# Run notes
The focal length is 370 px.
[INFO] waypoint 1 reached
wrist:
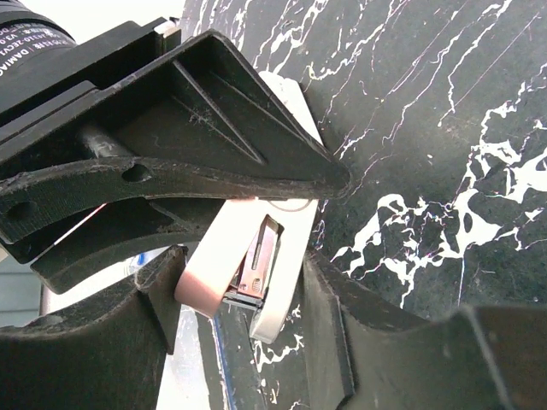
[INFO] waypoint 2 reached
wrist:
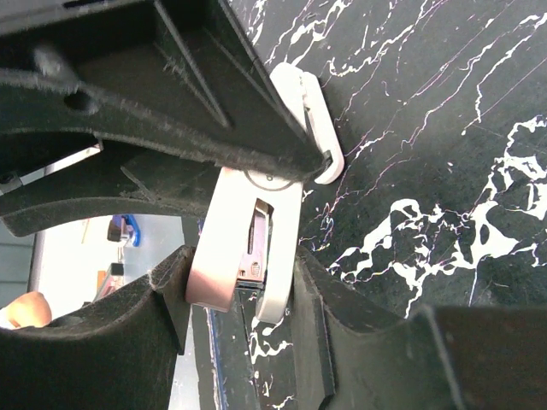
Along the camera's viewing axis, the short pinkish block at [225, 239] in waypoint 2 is 12 cm out.
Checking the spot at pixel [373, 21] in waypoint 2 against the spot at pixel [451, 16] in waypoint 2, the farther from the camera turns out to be the spot at pixel [373, 21] in waypoint 2.
